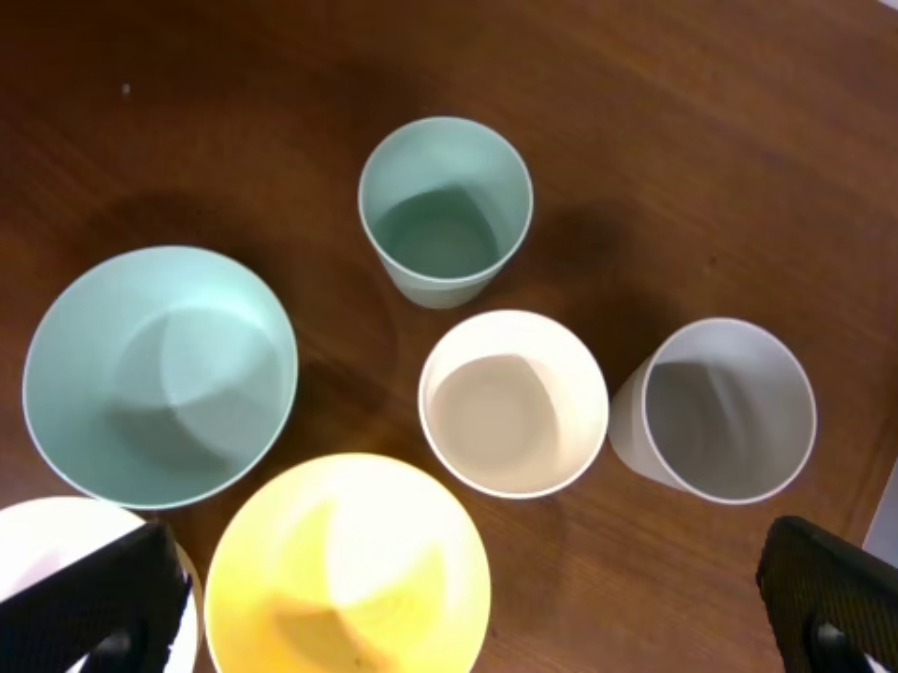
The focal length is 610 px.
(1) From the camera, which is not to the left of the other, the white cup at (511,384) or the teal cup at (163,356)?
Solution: the white cup
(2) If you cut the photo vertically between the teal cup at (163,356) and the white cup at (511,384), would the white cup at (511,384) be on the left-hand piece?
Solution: no
